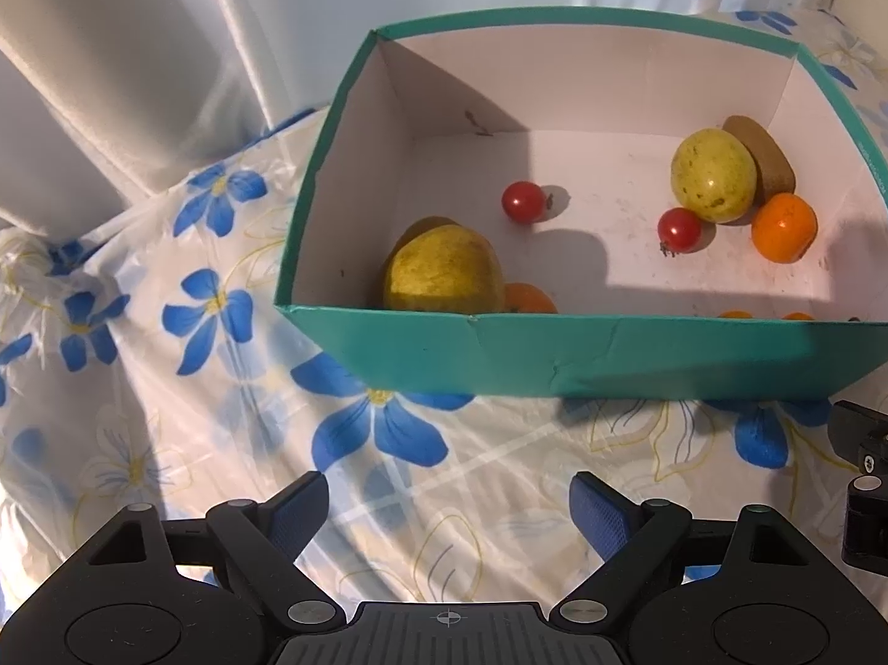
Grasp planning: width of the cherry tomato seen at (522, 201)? I'd estimate 2.7 centimetres.
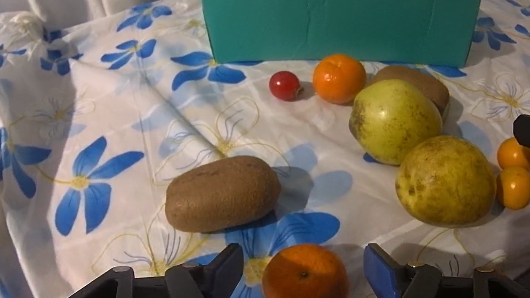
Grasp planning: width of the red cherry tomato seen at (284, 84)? I'd estimate 2.9 centimetres.
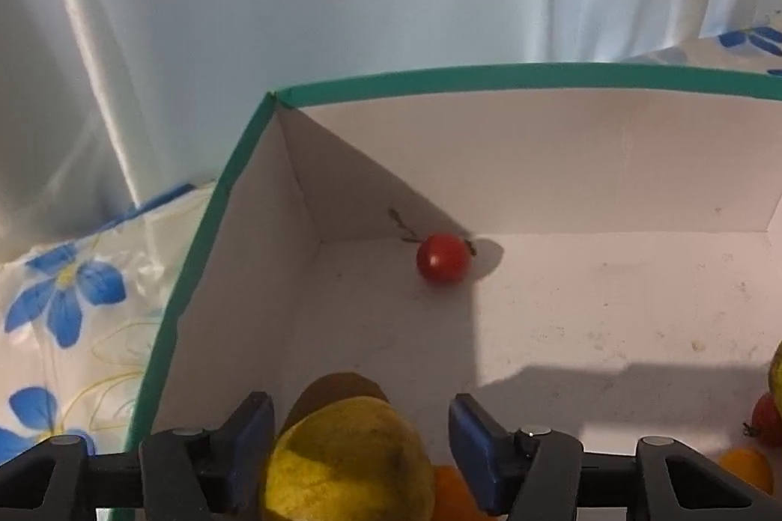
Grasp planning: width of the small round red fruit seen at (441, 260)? I'd estimate 2.9 centimetres.
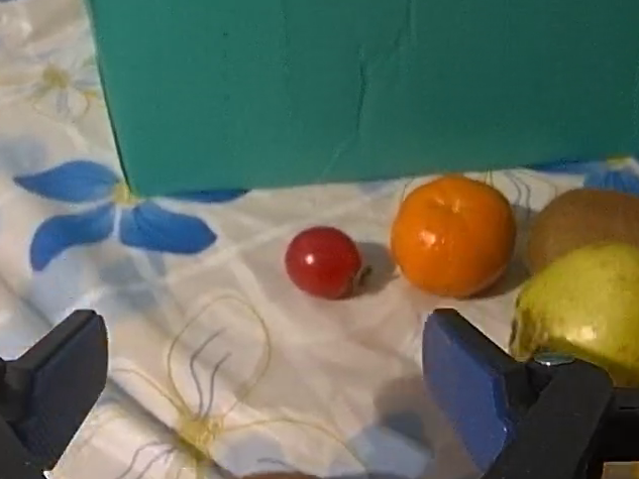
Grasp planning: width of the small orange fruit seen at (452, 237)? I'd estimate 4.4 centimetres.
